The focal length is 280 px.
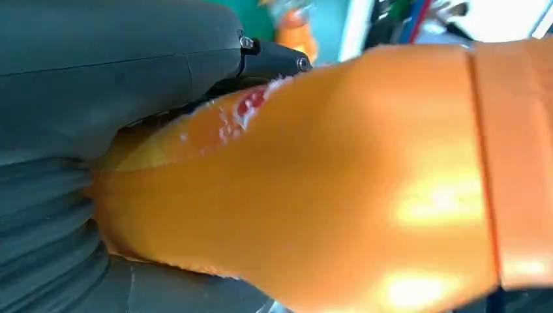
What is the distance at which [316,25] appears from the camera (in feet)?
1.778

